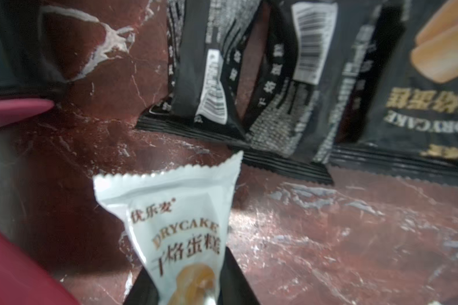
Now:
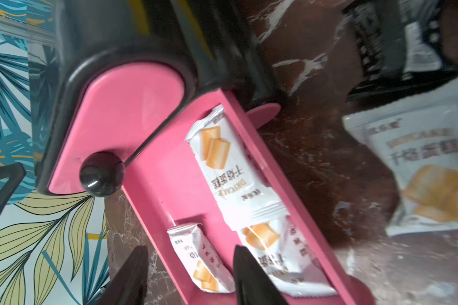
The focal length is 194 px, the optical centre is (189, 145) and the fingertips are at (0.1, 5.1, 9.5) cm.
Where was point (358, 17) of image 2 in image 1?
out of view
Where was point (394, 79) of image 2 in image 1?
[186, 119]
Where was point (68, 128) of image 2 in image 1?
out of view
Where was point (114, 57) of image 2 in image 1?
out of view
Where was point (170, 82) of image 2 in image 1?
out of view
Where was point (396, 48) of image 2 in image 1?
[197, 70]
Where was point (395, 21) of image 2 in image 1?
[200, 35]
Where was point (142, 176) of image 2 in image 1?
out of view
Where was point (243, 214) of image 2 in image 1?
out of view
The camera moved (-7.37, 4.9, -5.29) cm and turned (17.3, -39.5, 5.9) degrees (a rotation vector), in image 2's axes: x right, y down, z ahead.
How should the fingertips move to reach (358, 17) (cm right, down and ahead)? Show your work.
Match in image 1: out of view, so can't triangulate
Depth by eye: about 13.8 cm
Right of the camera: about 12.1 cm
Down from the camera: about -8.5 cm
From the fingertips = (right, down, depth) - fingertips = (12.1, -8.5, 13.8) - (0.1, 5.1, 9.5) = (12.0, -13.6, 4.3) cm
Between the fingers? no
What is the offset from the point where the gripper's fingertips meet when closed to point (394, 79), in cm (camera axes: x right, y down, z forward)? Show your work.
Match in image 1: (186, 119)
Lens distortion: small
Without the rotation = (186, 119) rotated by (-17.3, 39.5, -5.9) degrees = (345, 174)
Disparity in y = 174 - 79 = 95 px
Pixels from centre = 174 - 145 = 29 px
Depth = (focal length * move down - pixels from centre * move ahead) / disparity = (194 * 4.9 - 29 * (-5.29)) / 95 = (950.6 - (-153.41)) / 95 = 1104.01 / 95 = 11.6 cm
Right of the camera: about 12.4 cm
Down from the camera: about -3.7 cm
From the fingertips = (right, down, depth) - fingertips = (12.4, -3.7, 11.6) - (0.1, 5.1, 9.5) = (12.3, -8.8, 2.1) cm
Between the fingers? no
